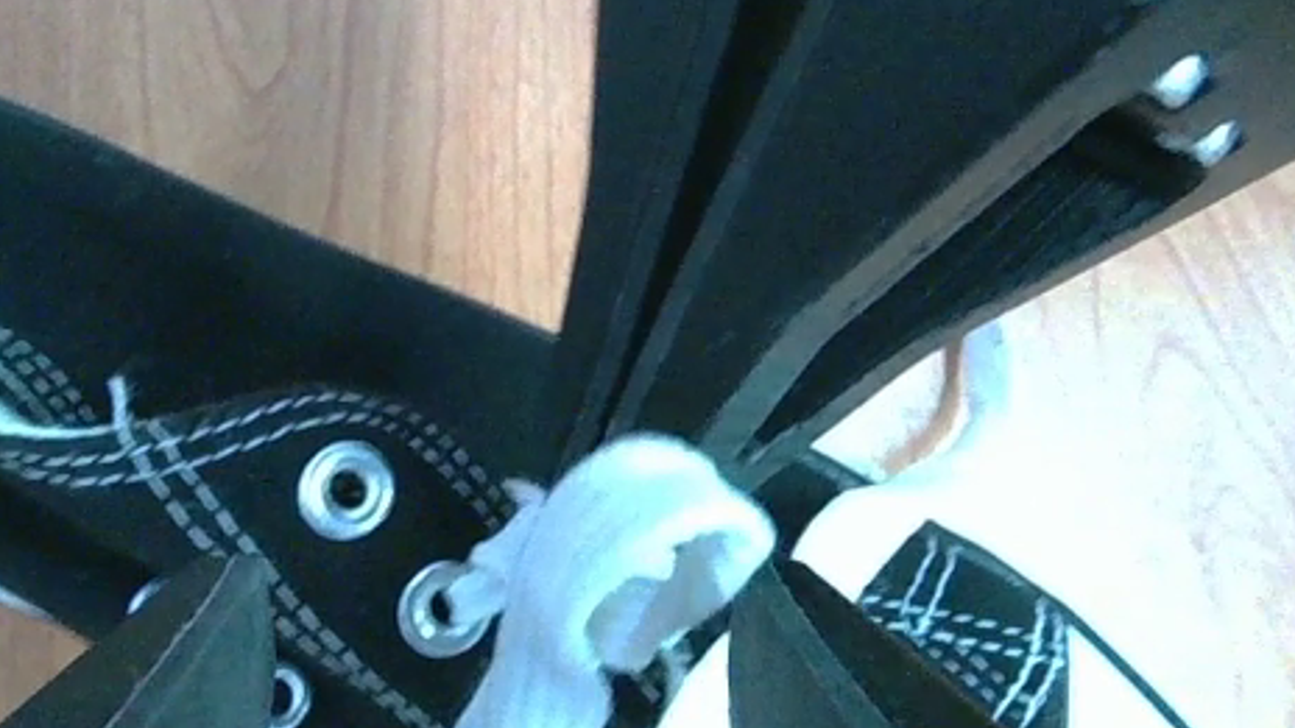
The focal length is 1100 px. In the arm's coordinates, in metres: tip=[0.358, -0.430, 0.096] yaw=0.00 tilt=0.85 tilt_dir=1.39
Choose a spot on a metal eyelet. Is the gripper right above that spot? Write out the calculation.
Metal eyelet: pixel (347, 481)
Where the gripper would land: (503, 627)
Gap right in the image: about -0.013 m
Gap up in the image: about 0.016 m
Image right, in the arm's axes = (cos(yaw), sin(yaw)) = (cos(0.00), sin(0.00)) = (1.000, 0.000)
Image up, in the arm's axes = (-sin(yaw), cos(yaw)) = (0.000, 1.000)
Move = gap right * image right + gap up * image up = -0.013 * (1.000, 0.000) + 0.016 * (0.000, 1.000) = (-0.013, 0.016) m
New position = tip + move = (0.358, -0.430) + (-0.013, 0.016) = (0.345, -0.414) m
Distance to move = sqrt((-0.013)^2 + 0.016^2) = 0.021 m
Lined up (within 0.02 m)? 0.021 >= 0.02, so no
